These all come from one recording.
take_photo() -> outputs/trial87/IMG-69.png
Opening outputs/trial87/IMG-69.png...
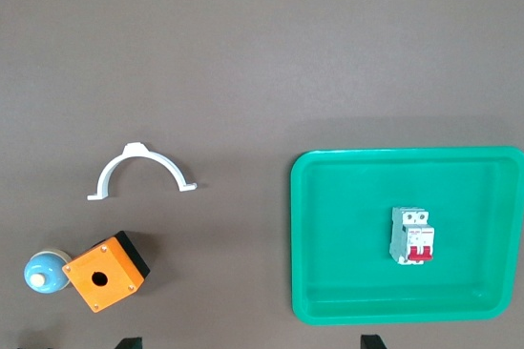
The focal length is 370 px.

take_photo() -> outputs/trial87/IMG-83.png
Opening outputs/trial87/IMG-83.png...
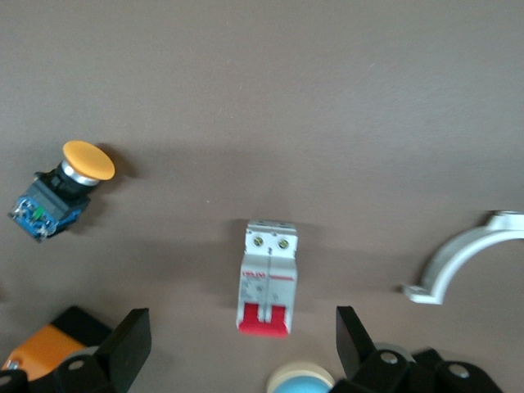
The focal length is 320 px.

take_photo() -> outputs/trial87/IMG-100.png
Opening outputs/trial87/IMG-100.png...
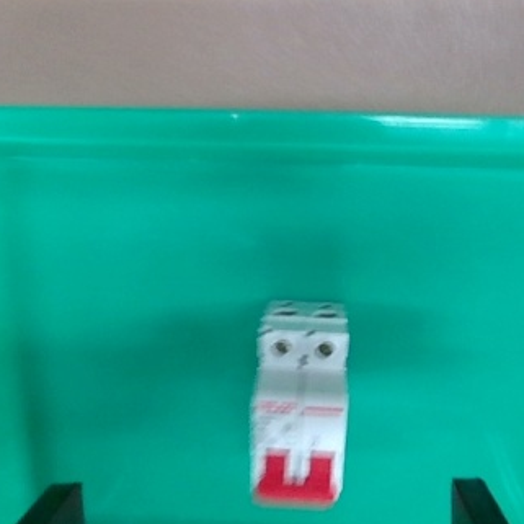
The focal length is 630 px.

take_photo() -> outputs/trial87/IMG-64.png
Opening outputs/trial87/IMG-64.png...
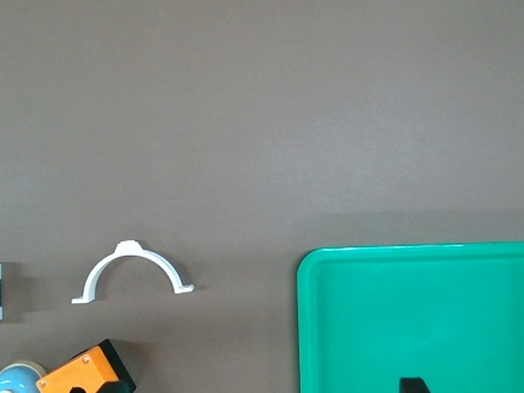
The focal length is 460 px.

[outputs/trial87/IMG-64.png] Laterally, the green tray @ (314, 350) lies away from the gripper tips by 39 mm to the right.
